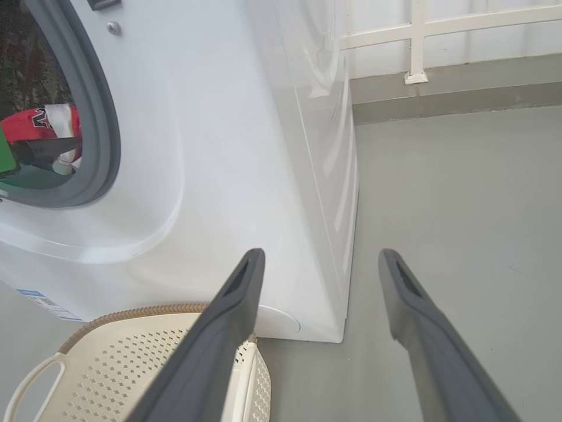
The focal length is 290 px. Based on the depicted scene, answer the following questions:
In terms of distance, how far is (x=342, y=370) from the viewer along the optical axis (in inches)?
15.15

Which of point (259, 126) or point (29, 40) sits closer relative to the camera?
point (259, 126)

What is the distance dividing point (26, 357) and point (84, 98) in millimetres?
615

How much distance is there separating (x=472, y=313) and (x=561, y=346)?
107mm

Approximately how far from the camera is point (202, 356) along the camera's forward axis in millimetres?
65

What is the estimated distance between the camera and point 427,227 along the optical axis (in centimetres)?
52.1

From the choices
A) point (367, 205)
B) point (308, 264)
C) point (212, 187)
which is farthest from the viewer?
point (367, 205)

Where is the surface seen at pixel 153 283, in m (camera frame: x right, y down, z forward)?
(-0.159, 0.093, 0.380)

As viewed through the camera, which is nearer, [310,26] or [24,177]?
[310,26]

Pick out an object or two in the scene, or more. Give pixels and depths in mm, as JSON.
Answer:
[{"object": "washing machine", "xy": [219, 147], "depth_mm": 207}]

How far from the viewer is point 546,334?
0.332 metres

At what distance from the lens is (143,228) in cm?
32.7

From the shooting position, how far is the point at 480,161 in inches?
24.36

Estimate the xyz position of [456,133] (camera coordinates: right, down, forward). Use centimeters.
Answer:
(47.3, -20.8, 72.6)

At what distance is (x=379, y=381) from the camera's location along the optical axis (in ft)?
1.181

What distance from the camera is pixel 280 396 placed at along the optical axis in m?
0.384

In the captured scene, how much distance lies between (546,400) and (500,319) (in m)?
0.102

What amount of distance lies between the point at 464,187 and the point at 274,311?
484mm
